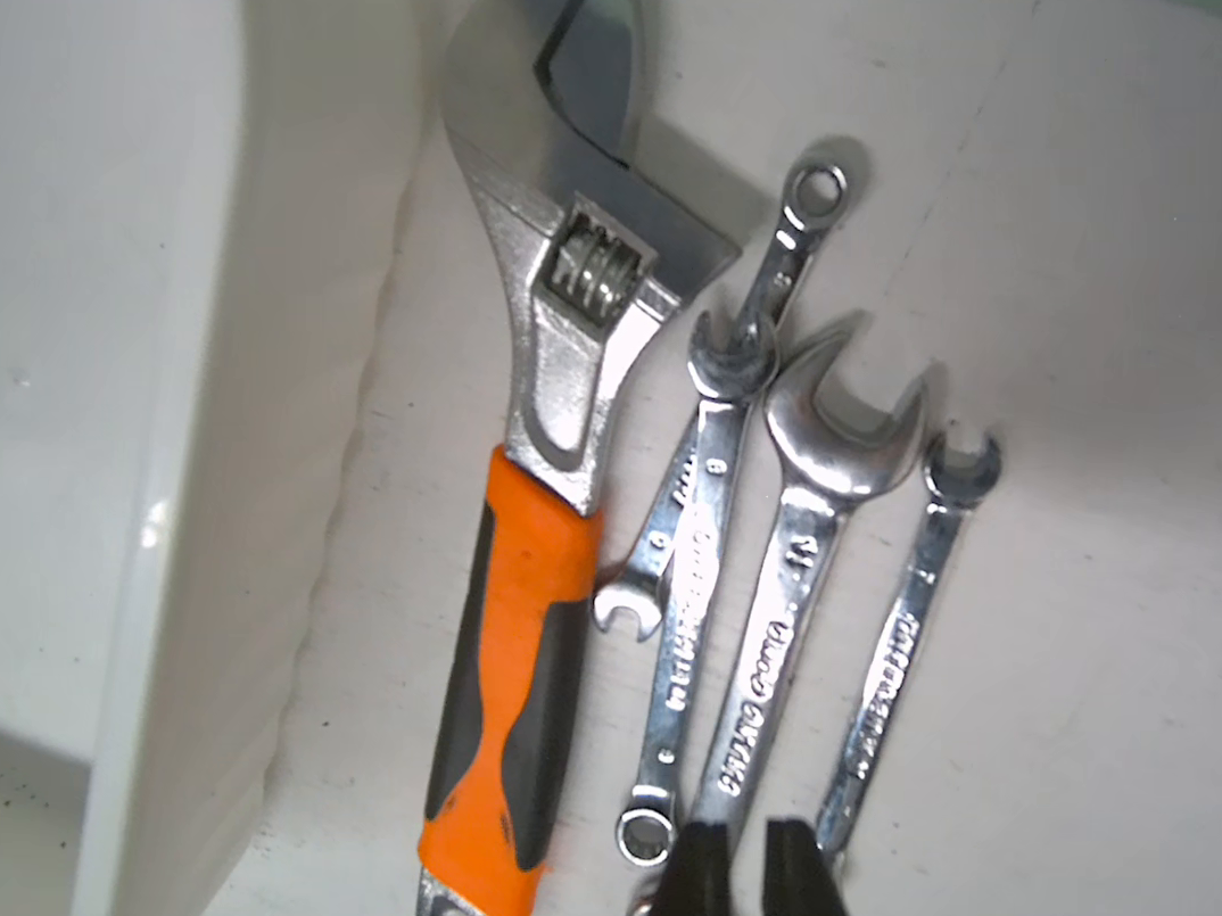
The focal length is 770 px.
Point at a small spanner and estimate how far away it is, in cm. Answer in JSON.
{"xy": [734, 371], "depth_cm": 14.3}
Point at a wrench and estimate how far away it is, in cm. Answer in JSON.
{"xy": [962, 476], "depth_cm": 14.6}
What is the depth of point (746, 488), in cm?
15.0
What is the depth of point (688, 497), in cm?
15.2
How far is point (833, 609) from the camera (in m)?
0.156
